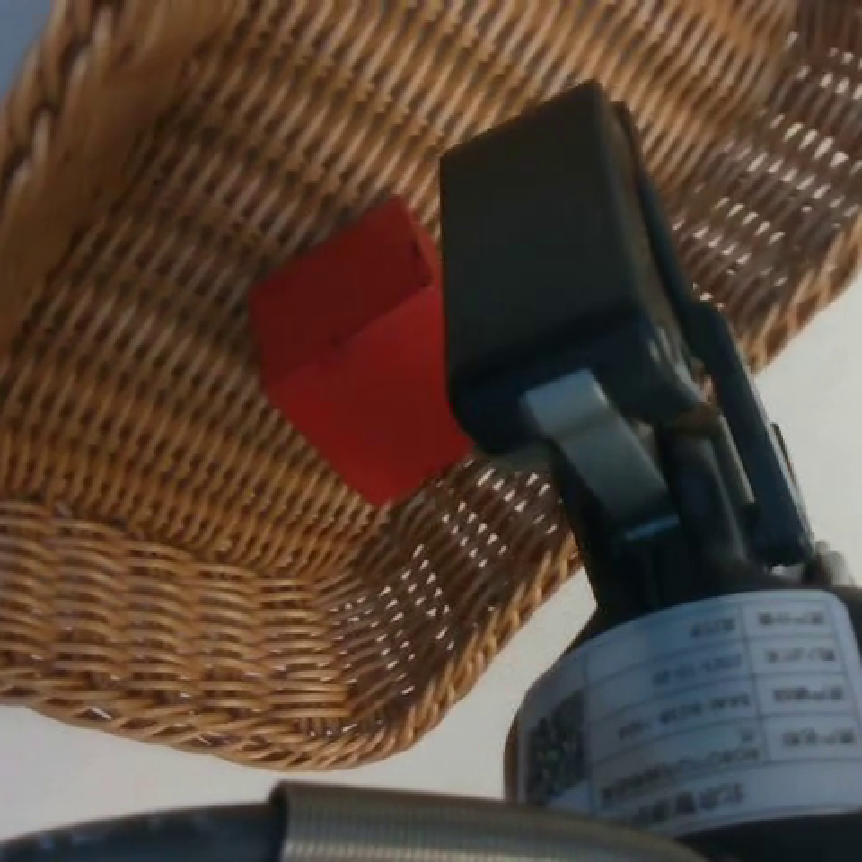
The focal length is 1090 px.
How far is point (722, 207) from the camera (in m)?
0.305
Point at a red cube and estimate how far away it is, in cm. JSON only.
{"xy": [347, 351], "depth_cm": 26.1}
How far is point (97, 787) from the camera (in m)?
0.416
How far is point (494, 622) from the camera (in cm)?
33.1
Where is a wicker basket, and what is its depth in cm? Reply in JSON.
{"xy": [139, 539], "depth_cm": 34.0}
